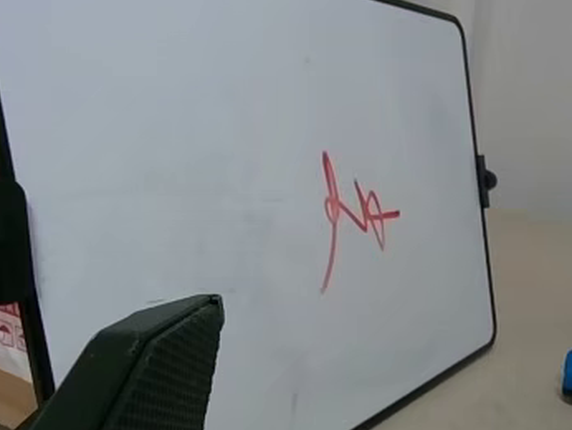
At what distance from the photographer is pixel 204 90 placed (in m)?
0.225

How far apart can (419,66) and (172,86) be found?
15.7cm

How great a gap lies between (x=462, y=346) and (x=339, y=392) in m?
0.104

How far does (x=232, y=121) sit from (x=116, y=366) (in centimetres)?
16.7

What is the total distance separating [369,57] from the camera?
29.8 centimetres

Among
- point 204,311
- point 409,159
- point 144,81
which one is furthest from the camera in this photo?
point 409,159

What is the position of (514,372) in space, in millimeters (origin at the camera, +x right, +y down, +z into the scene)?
(120, 83, 330)

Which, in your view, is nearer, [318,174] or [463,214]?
[318,174]

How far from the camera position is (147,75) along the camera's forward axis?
0.210 m

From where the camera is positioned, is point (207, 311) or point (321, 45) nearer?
point (207, 311)

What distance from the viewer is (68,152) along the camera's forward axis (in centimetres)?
18.8

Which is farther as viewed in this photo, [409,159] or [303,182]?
[409,159]

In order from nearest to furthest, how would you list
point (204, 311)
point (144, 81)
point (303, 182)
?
point (204, 311) → point (144, 81) → point (303, 182)

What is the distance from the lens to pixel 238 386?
217 mm

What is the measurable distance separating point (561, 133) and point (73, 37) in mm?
809

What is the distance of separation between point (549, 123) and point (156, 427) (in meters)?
0.910

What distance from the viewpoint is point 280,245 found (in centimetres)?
24.1

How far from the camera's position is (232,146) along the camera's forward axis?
0.231m

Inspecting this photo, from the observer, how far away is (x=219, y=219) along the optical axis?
0.727 ft

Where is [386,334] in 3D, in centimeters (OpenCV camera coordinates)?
(4.4, 5.3, 28.4)

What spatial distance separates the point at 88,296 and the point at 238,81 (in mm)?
94

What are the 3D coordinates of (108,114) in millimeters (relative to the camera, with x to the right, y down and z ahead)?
(-50, -28, 198)

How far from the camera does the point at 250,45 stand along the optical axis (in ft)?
0.799
